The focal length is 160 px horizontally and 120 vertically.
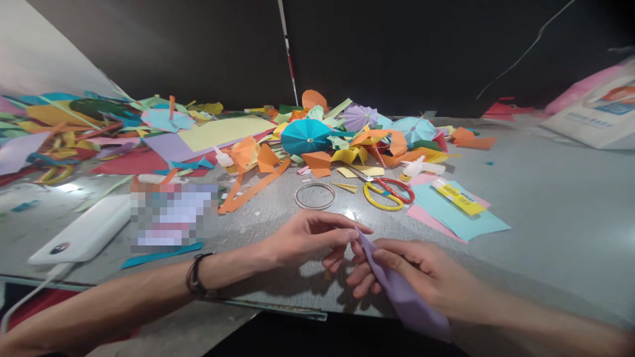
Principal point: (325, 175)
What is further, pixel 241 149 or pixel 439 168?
pixel 439 168

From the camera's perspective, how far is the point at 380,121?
571 millimetres

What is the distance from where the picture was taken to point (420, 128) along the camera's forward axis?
0.48 meters

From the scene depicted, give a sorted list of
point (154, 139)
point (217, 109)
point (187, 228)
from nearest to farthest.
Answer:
point (187, 228) → point (154, 139) → point (217, 109)

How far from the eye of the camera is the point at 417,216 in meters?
0.31

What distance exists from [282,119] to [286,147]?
27.6 centimetres

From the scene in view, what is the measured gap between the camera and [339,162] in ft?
1.43

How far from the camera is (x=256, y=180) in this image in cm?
38.6

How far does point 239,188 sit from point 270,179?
0.07 meters

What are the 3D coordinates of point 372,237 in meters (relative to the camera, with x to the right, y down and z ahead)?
(0.082, 0.142, 0.279)

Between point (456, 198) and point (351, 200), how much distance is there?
0.699 feet

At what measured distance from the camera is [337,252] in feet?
0.65

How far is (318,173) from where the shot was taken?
40.6 cm

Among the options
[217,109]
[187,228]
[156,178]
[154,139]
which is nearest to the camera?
[187,228]

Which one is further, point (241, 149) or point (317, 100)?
point (317, 100)

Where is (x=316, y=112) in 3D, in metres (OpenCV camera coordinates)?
(-0.026, -0.253, 0.474)

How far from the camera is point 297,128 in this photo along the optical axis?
0.40 metres

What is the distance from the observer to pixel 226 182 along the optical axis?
1.250ft

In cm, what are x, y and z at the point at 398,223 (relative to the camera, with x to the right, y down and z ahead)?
(13.7, 11.7, 29.8)

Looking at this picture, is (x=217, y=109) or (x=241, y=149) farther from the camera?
(x=217, y=109)

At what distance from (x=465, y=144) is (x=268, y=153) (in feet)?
2.00

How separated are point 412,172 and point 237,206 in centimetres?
37.5

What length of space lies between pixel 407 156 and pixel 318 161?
0.782ft
